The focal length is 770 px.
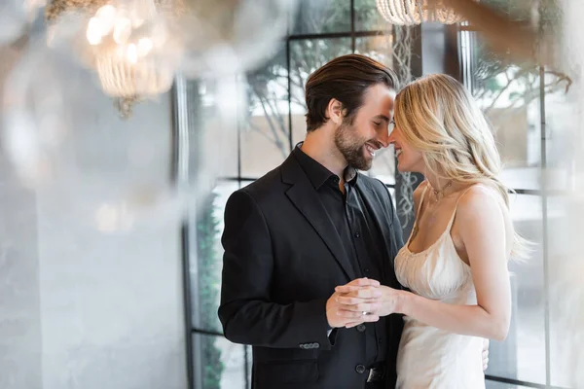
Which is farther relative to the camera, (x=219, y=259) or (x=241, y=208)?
(x=219, y=259)

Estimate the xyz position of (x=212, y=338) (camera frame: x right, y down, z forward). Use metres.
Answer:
(-0.49, 0.89, 4.77)

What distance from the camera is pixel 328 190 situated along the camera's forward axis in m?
2.29

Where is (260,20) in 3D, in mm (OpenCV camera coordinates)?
(-180, -989, 4391)

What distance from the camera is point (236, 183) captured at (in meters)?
4.63

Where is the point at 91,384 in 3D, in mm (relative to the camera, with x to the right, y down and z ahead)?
(-1085, 1028, 4164)

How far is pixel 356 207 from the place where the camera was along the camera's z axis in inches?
91.9

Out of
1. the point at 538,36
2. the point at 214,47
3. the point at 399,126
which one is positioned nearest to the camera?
the point at 399,126

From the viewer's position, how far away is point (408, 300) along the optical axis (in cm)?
200

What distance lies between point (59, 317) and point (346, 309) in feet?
7.98

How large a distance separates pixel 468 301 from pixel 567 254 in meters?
1.15

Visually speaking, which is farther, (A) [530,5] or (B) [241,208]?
(A) [530,5]

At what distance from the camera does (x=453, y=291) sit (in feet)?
7.00

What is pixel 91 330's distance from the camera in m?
4.14

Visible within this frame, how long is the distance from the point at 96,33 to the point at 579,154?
98.2 inches

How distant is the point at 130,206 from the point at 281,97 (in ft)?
3.46

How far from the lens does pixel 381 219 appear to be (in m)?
2.40

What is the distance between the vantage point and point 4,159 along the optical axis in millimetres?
3652

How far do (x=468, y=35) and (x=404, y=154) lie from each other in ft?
4.63

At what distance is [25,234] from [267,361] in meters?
1.99

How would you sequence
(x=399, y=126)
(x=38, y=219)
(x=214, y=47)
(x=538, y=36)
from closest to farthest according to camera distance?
(x=399, y=126)
(x=538, y=36)
(x=38, y=219)
(x=214, y=47)

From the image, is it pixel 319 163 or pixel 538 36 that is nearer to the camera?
pixel 319 163

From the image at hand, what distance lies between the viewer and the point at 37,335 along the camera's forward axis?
3830mm
